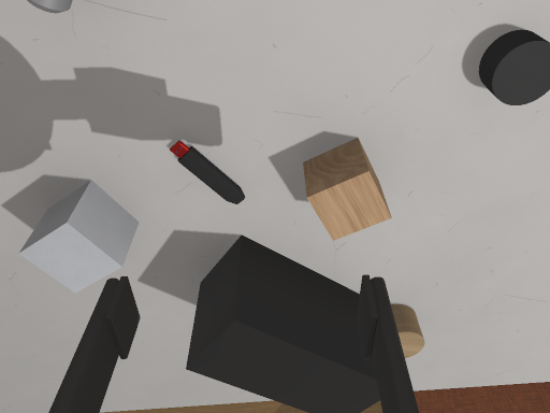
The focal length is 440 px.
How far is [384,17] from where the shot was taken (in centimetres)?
19.2

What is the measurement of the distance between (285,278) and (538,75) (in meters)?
0.166

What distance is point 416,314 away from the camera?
318 millimetres

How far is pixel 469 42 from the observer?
0.652ft

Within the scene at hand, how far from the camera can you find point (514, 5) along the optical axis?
189 mm

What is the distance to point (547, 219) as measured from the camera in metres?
0.264

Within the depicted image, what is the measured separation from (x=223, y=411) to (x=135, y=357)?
1963 mm

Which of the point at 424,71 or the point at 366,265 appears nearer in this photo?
the point at 424,71

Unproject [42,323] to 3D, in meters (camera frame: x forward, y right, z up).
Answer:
(0.320, -0.171, -0.086)

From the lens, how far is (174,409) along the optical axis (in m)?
2.088

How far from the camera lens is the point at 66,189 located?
24.7 cm

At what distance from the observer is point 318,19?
19.2 centimetres

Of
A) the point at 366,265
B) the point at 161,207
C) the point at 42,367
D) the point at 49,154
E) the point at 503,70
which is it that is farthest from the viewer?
the point at 42,367

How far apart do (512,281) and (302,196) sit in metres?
0.163

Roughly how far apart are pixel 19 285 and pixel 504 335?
0.353m

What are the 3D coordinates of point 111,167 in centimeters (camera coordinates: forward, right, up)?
(23.8, -9.0, 2.1)

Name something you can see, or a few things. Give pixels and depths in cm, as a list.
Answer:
- block (345, 189): 20.9 cm
- plug (207, 172): 23.4 cm
- cap (517, 68): 19.0 cm
- cylinder (408, 329): 29.3 cm

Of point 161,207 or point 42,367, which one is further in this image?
point 42,367
